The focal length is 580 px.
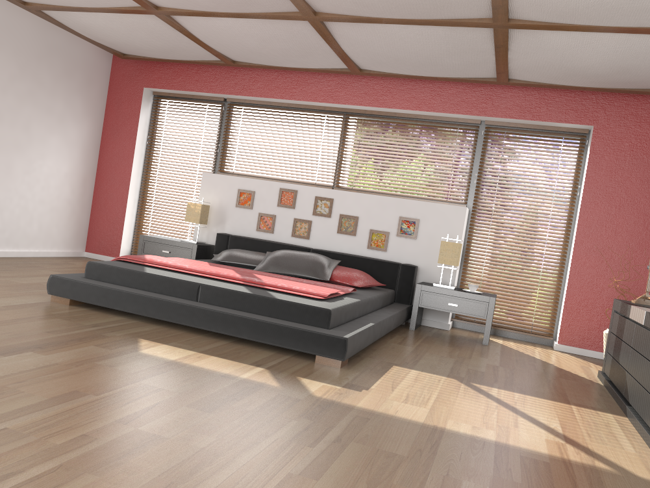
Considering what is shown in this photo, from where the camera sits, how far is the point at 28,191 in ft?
19.8

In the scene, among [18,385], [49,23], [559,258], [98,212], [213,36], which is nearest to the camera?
[18,385]

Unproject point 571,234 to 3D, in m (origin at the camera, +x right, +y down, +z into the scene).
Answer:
(2.37, -0.09, 5.53)

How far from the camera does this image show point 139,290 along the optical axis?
3.89m

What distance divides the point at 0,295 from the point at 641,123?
5416 mm

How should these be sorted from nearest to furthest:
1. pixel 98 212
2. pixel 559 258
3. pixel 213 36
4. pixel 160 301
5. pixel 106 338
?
pixel 106 338, pixel 160 301, pixel 213 36, pixel 559 258, pixel 98 212

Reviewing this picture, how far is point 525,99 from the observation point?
5.49 m

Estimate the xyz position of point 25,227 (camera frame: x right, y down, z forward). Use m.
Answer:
(-3.17, -0.18, 6.08)

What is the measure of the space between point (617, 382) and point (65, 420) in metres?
3.32

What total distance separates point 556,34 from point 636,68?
80 cm

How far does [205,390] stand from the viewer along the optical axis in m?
2.57

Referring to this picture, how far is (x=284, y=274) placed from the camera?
5.16 m

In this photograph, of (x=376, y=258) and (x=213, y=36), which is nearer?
(x=213, y=36)

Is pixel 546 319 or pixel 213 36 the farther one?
pixel 546 319

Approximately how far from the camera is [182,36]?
539 cm

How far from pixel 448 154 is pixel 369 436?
4.08 m

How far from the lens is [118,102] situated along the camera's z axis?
22.6 ft

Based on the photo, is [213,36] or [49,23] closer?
[213,36]

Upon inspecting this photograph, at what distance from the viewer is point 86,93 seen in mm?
6618

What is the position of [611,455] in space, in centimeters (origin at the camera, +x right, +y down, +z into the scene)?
(126, 93, 254)

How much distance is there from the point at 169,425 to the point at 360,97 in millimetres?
4551

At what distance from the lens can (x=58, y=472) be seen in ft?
5.38

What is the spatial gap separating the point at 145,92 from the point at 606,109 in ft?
16.4
